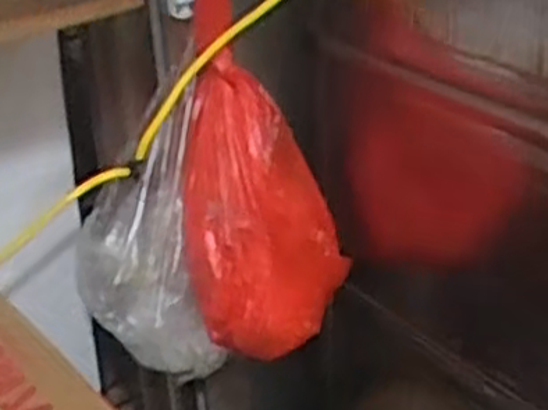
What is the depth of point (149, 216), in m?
0.920
